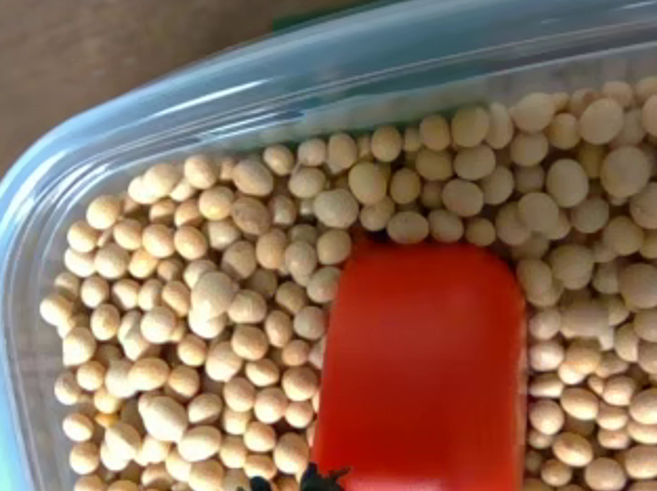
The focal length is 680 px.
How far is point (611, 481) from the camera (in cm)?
12.3
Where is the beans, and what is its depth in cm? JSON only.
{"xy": [649, 198], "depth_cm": 11.0}
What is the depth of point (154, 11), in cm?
18.2
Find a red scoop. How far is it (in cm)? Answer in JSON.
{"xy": [420, 397], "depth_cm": 10.6}
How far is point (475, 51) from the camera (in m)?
0.102
